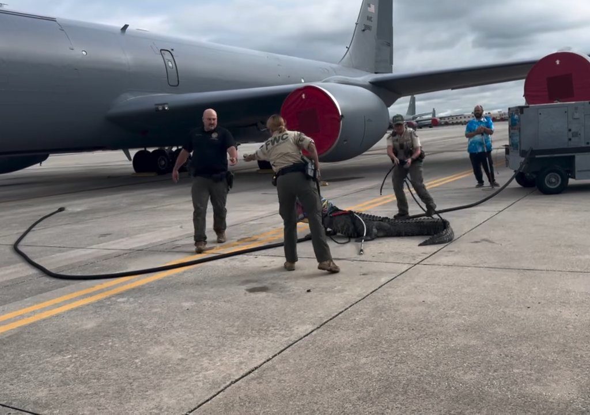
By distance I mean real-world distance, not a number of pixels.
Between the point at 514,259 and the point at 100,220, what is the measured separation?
6.35 meters

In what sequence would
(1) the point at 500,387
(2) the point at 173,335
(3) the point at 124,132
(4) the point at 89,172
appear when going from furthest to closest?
(4) the point at 89,172, (3) the point at 124,132, (2) the point at 173,335, (1) the point at 500,387

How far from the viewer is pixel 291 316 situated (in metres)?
4.26

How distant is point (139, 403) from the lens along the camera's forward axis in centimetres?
301

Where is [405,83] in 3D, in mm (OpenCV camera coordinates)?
(2920, -3254, 16109)

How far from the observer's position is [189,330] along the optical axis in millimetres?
4082

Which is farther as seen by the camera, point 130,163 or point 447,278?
point 130,163

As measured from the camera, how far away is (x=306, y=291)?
4910 millimetres

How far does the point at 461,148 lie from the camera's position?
997 inches

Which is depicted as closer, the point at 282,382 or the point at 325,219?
the point at 282,382

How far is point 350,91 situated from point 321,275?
8.21 metres

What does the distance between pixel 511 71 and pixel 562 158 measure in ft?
23.2

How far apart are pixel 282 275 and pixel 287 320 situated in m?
1.33

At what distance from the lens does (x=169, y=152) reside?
60.7 ft

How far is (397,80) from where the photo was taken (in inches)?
623

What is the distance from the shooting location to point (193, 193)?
7.01 meters

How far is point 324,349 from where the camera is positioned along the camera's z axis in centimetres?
359

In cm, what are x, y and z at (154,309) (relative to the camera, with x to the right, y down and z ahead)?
(-106, 77, 462)

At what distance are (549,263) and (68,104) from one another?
10101 mm

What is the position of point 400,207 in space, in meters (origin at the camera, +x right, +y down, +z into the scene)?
(1.41, 0.00, 8.19)

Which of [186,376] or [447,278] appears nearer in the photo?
[186,376]

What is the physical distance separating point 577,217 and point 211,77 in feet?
35.0

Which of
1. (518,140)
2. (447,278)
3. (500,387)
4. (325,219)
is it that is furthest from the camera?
(518,140)
